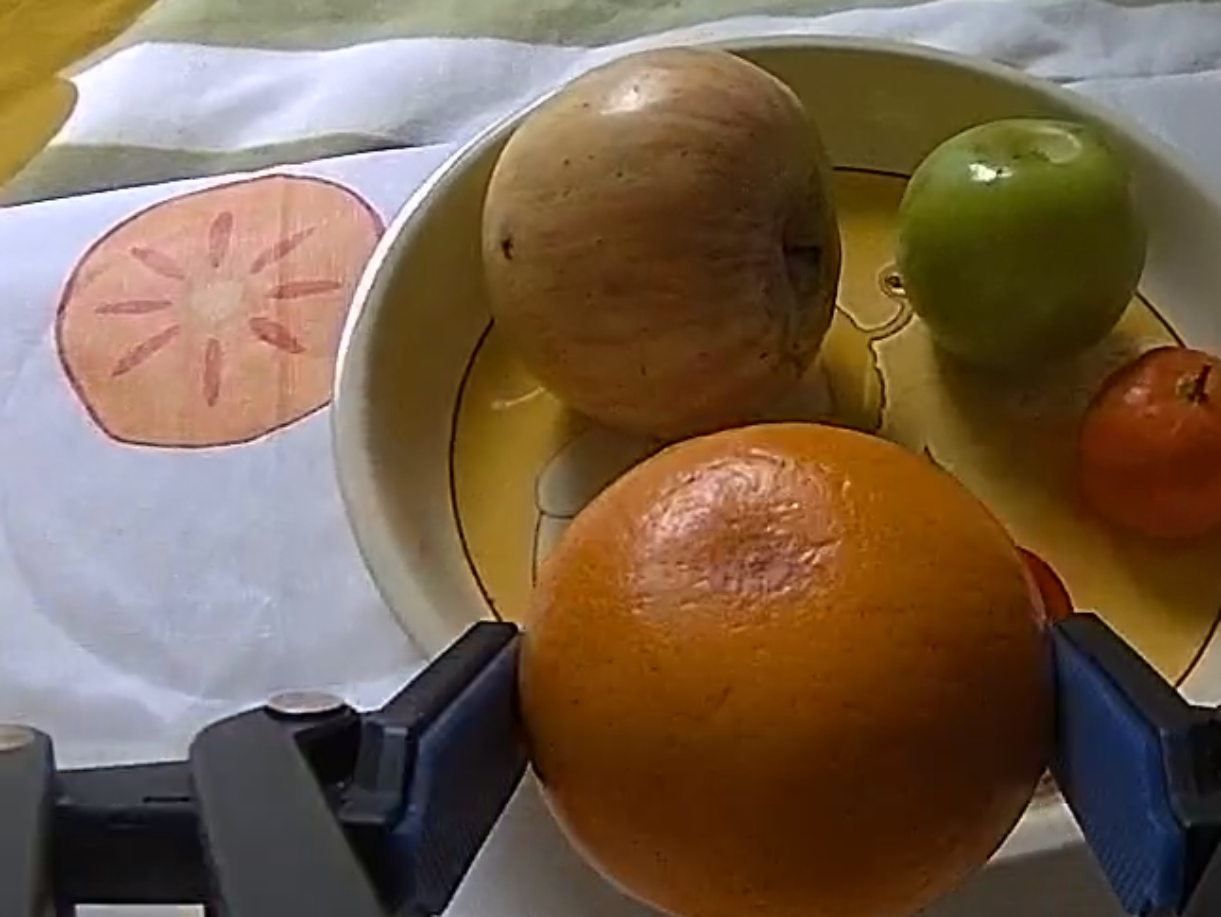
Which way, left or right in the camera's view, would the green apple @ (1017,225) move if kicked on the side turned away from the bright orange @ (787,694)? left
Suppose you tipped the photo onto its side so its top edge faced right. Which of the bright orange @ (787,694) or the green apple @ (1017,225) would sit nearer the left edge? the bright orange
Suppose this picture is shown in a mirrored, selfie-style preview. Does the bright orange @ (787,694) appear on the left or right side of the green apple @ (1017,225)? right
If the camera's view of one object were obstructed by the other after lining them up, which would be doing the obstructing, the bright orange @ (787,694) or the green apple @ (1017,225)? the bright orange
Would the bright orange @ (787,694) need a longer hook than the green apple @ (1017,225) to pull it in to the camera? no
